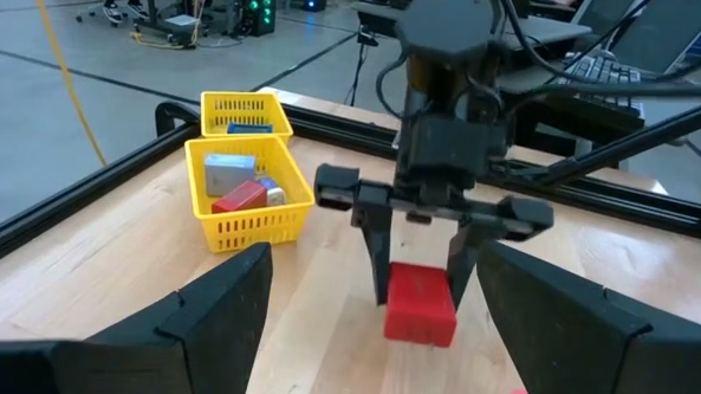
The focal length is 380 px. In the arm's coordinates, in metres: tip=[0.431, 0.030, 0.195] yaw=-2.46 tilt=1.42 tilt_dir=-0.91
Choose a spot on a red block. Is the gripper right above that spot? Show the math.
Red block: pixel (420, 321)
Spot straight below the gripper: below the image
Error right in the image ≈ 0.059 m
Error up in the image ≈ 0.086 m
Image right, in the arm's axes = (cos(yaw), sin(yaw)) = (cos(-2.46), sin(-2.46)) = (-0.777, -0.630)
Image up, in the arm's axes = (-sin(yaw), cos(yaw)) = (0.630, -0.777)
Move = error right × image right + error up × image up = 0.059 × (-0.777, -0.630) + 0.086 × (0.630, -0.777) = (0.008, -0.104) m
New position = tip + move = (0.431, 0.030) + (0.008, -0.104) = (0.439, -0.074) m
Distance to move = √(0.008² + (-0.104)²) = 0.104 m
Lined up (within 0.02 m)? 0.104 ≥ 0.02, so no
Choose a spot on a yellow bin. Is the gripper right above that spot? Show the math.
Yellow bin: pixel (235, 230)
Spot straight below the gripper: below the image
Error right in the image ≈ -0.086 m
Error up in the image ≈ 0.207 m
Image right, in the arm's axes = (cos(yaw), sin(yaw)) = (cos(-2.46), sin(-2.46)) = (-0.777, -0.630)
Image up, in the arm's axes = (-sin(yaw), cos(yaw)) = (0.630, -0.777)
Move = error right × image right + error up × image up = -0.086 × (-0.777, -0.630) + 0.207 × (0.630, -0.777) = (0.197, -0.107) m
New position = tip + move = (0.431, 0.030) + (0.197, -0.107) = (0.628, -0.077) m
Distance to move = √(0.197² + (-0.107)²) = 0.224 m
Lined up (within 0.02 m)? 0.224 ≥ 0.02, so no
